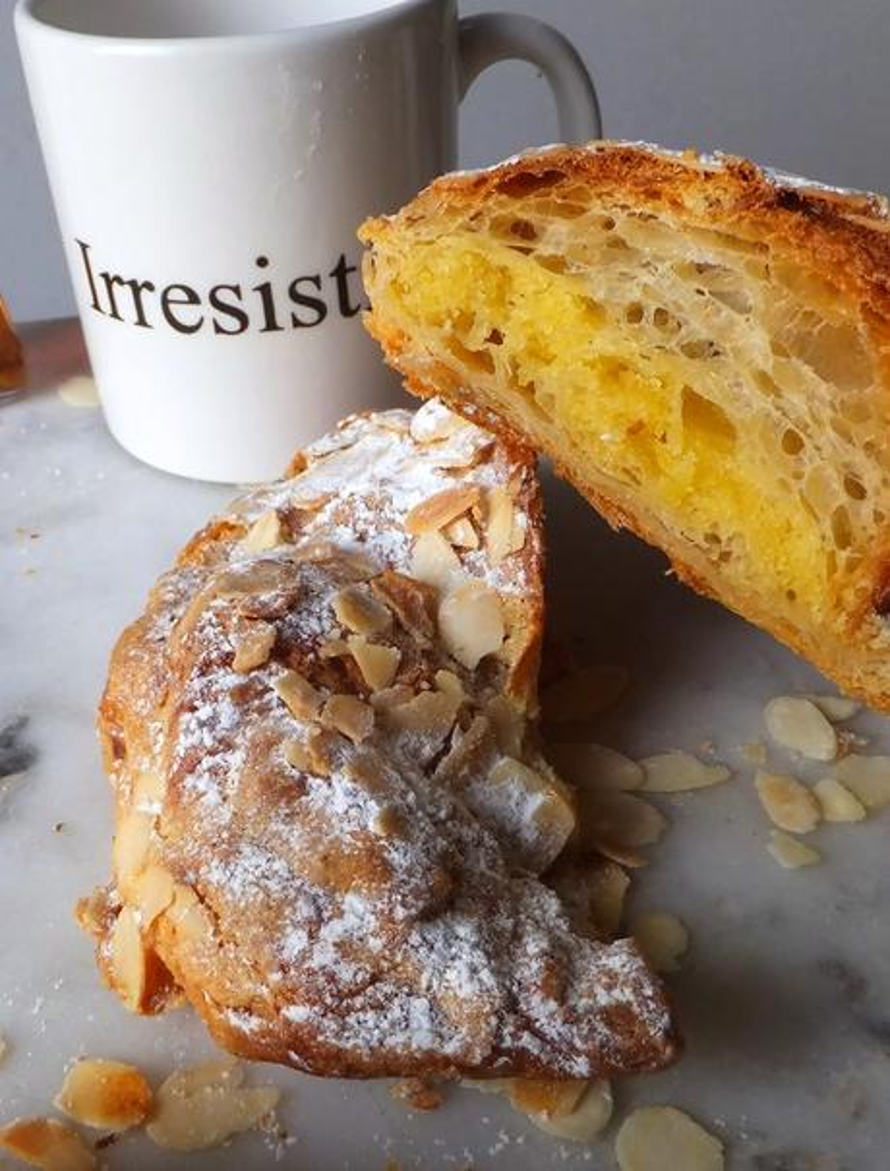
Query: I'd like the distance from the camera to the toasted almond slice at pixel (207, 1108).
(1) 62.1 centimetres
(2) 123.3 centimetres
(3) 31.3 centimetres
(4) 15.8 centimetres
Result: 3
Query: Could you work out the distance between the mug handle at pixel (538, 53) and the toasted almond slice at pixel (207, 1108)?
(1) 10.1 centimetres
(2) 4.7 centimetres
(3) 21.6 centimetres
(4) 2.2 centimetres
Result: 3
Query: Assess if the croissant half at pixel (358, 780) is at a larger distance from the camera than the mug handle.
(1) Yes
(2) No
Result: 2
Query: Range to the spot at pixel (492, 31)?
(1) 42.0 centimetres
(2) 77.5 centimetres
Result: 1
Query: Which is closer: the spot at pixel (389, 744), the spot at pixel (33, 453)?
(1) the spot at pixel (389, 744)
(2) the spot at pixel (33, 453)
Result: 1
